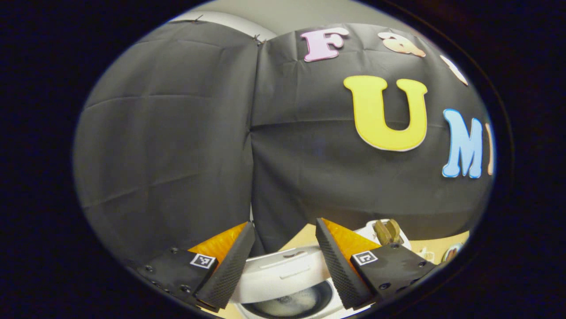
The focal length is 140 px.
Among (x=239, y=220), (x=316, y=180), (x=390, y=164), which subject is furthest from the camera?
(x=239, y=220)

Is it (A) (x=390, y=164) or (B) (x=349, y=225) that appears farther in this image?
(B) (x=349, y=225)

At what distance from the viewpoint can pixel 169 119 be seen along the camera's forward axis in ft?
1.135

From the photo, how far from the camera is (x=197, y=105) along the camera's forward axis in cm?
43.2

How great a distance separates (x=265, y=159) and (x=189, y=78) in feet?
1.773

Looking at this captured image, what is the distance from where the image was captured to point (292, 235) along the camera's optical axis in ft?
2.103

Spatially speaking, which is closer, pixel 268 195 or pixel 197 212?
pixel 197 212

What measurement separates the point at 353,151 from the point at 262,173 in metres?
0.425

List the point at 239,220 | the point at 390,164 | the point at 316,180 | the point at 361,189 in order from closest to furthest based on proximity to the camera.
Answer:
1. the point at 390,164
2. the point at 361,189
3. the point at 316,180
4. the point at 239,220

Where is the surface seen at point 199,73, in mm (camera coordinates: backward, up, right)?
(-396, 411, -347)

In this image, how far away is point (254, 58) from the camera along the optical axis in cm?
60.6

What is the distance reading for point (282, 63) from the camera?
58.4cm

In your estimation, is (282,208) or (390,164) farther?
(282,208)

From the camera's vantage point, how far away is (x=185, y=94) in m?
0.374

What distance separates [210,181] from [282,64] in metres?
0.740

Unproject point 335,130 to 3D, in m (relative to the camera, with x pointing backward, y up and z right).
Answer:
(-0.474, 0.123, 0.186)

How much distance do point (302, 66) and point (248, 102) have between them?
33.6 cm

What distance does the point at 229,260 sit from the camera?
7.2cm

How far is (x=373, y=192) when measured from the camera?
0.418 meters

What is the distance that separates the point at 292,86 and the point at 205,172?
561 mm

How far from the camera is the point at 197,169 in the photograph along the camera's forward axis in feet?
1.512

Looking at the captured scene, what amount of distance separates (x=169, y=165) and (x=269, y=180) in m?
0.451

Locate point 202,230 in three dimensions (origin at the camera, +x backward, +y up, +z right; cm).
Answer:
(-45.3, -33.0, -34.1)
